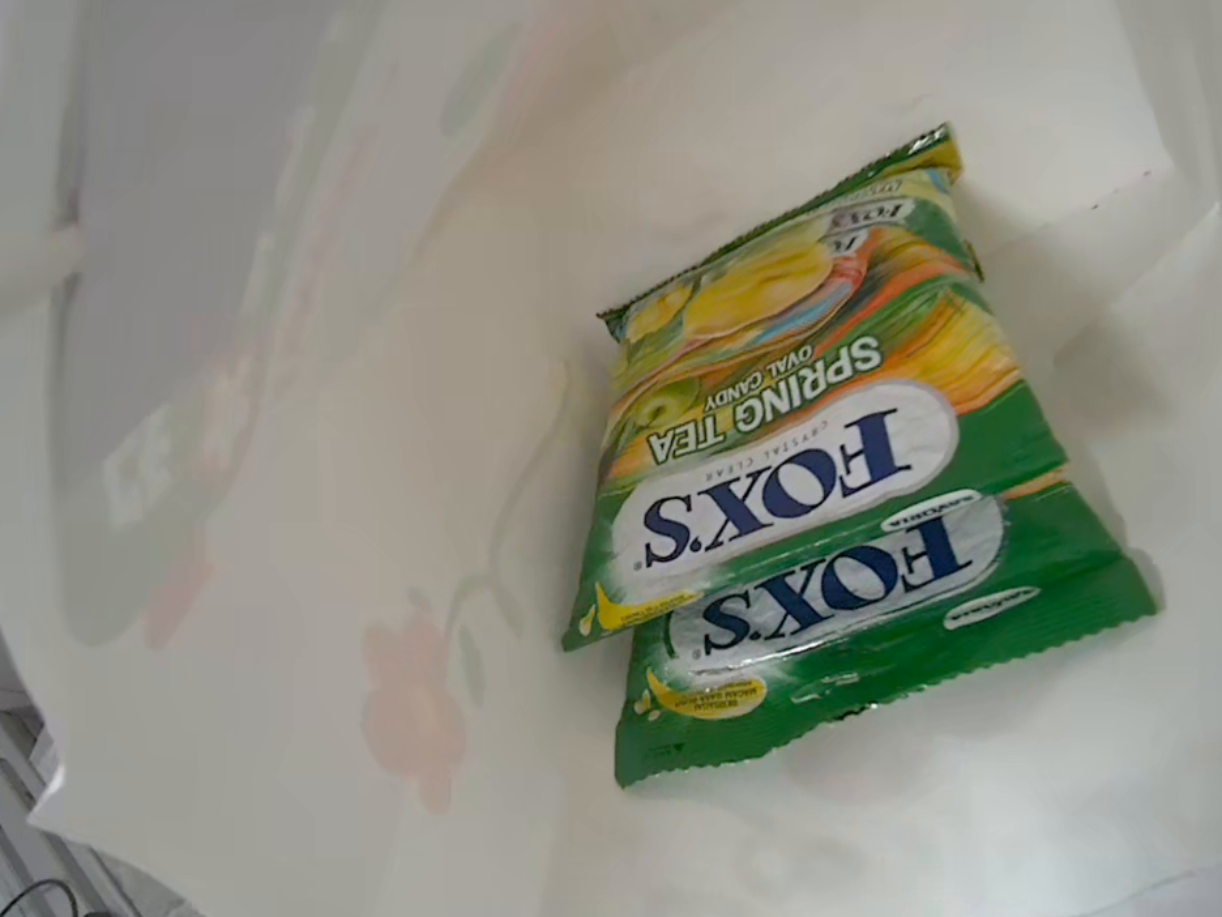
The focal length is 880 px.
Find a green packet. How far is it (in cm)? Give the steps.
Location: (975, 587)
Opposite edges: (623, 712), (1110, 536)
Span in pixels = √((1110 - 623)² + (712 - 536)²) = 518 px
True span ≈ 13.0 cm
Distance from the camera = focal length · true span / span in pixels = 880 · 13.0 / 518 = 22.1 cm
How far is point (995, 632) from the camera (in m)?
0.211
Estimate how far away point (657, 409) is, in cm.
26.9
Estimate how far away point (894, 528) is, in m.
0.221
